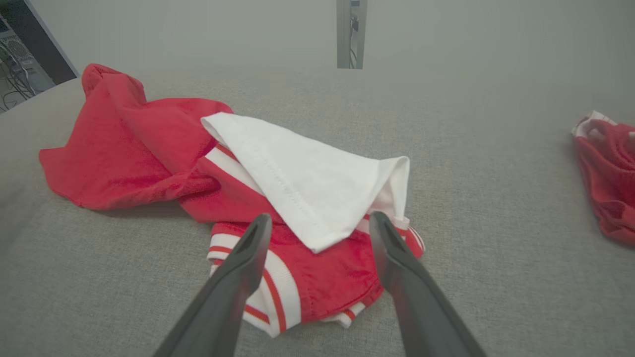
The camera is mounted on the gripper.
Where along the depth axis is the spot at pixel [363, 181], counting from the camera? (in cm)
about 14.9 cm
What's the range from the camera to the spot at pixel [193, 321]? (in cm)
about 5.9 cm
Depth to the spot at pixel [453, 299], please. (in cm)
about 15.2 cm
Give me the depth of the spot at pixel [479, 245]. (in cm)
about 17.1 cm
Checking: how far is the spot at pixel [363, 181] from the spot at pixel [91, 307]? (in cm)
about 21.1 cm
